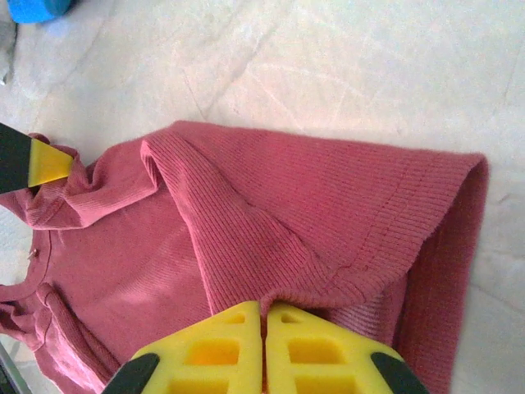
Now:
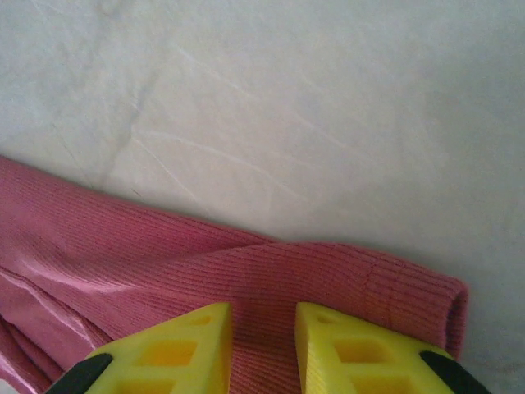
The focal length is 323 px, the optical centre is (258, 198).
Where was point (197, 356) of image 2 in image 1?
on the gripper
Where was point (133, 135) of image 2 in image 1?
[246, 69]
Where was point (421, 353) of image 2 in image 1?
on the gripper
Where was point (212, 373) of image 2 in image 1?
on the gripper
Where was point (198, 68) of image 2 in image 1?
[308, 18]
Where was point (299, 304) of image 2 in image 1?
on the gripper
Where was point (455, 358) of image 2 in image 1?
on the gripper
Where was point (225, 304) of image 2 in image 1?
on the gripper
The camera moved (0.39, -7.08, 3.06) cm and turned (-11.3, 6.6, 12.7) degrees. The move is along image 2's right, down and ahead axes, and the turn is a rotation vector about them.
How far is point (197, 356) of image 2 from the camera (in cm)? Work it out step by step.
Same point in image 1: it moves with the camera, so can't triangulate
Estimated depth ≈ 6.2 cm
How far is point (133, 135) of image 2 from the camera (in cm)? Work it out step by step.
Same point in image 1: (246, 69)
Lens distortion: small
With the camera's turn undone = (246, 69) rotated by (11.3, -6.6, -12.7) degrees = (166, -4)
Shift in y = -4 - 135 = -139 px
Pixels from centre = -4 - 198 = -202 px
Depth = (focal length · move down - pixels from centre · move ahead) / shift = (323 · (-7.08) - (-202) · 3.06) / (-139) = (-2286.84 - (-618.12)) / (-139) = -1668.72 / (-139) = 12.0 cm
